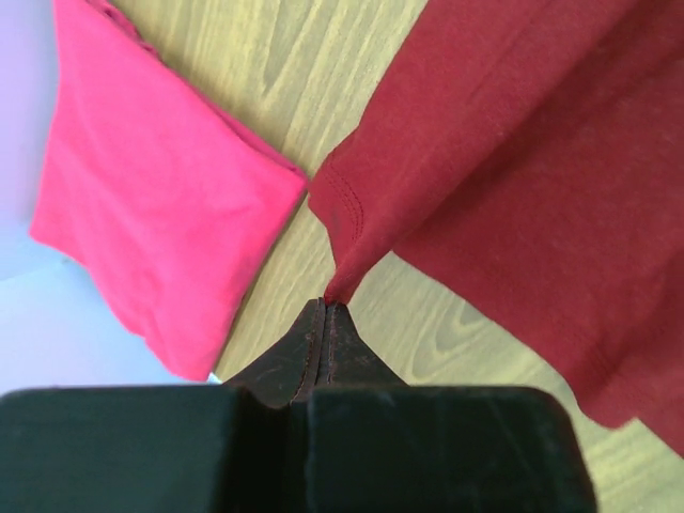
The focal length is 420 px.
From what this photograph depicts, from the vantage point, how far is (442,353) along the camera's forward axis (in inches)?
9.39

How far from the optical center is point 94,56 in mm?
268

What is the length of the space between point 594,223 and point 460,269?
0.204 ft

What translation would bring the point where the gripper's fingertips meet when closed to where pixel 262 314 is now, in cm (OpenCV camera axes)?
(-5.3, 2.1, 15.0)

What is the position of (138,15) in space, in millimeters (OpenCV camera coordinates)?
(-134, -160, 268)

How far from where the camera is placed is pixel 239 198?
0.804ft

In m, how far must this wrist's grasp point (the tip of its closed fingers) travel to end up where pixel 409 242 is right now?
0.078

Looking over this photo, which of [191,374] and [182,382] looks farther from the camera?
[182,382]

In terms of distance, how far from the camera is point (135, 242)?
0.306 m

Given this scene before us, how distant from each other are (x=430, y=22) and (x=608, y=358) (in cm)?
16.6

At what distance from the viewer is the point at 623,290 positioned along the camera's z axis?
0.179 m

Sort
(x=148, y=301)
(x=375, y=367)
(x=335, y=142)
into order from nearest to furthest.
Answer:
(x=375, y=367), (x=335, y=142), (x=148, y=301)

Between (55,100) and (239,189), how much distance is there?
0.193 m

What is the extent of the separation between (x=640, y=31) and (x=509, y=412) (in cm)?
17.0

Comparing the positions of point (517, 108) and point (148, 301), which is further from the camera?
point (148, 301)

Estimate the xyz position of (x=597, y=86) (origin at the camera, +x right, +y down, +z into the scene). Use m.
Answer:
(0.095, -0.066, 0.155)

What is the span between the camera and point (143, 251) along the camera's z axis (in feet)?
0.999

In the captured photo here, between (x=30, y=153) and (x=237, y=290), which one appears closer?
(x=237, y=290)

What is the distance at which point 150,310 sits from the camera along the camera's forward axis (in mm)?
321

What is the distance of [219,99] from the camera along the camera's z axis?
0.258m

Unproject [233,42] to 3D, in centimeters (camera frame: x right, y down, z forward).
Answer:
(-6.5, -12.7, 24.0)

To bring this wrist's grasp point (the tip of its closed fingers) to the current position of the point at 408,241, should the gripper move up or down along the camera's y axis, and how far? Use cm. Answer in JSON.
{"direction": "up", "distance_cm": 2.7}

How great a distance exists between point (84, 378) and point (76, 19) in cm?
27.5

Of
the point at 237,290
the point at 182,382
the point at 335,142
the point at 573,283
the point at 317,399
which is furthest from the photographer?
the point at 182,382

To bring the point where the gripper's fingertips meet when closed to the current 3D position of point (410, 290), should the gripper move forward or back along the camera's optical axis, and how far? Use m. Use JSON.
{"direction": "forward", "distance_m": 0.086}

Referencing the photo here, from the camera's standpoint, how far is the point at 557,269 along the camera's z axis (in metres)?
0.189

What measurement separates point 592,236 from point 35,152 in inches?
15.50
